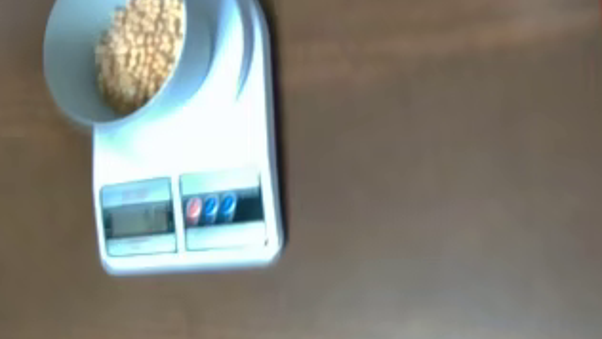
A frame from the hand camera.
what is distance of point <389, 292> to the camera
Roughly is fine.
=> 39 cm.
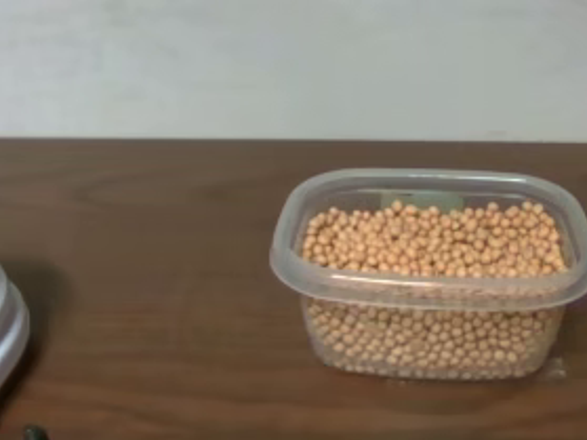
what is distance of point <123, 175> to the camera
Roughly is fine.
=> 58 cm.
